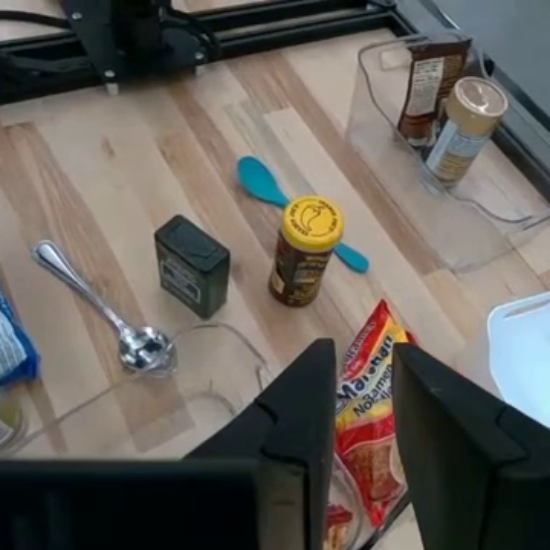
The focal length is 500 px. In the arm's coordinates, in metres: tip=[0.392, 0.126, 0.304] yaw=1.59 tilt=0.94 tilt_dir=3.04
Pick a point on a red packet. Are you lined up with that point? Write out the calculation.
Red packet: at (368, 381)
Spot straight below the gripper: (262, 525)
Offset right in the image ~ 0.070 m
Offset up in the image ~ 0.094 m
Image right, in the arm's axes = (cos(yaw), sin(yaw)) = (cos(1.59), sin(1.59)) = (-0.019, 1.000)
Image up, in the arm's axes = (-sin(yaw), cos(yaw)) = (-1.000, -0.019)
Move = offset right * image right + offset up * image up = 0.070 * (-0.019, 1.000) + 0.094 * (-1.000, -0.019) = (-0.095, 0.068) m
Target = tip + move = (0.392, 0.126) + (-0.095, 0.068) = (0.297, 0.194) m
Length of the move = sqrt((-0.095)**2 + 0.068**2) = 0.117 m
Lined up (within 0.02 m)? 0.117 >= 0.02, so no
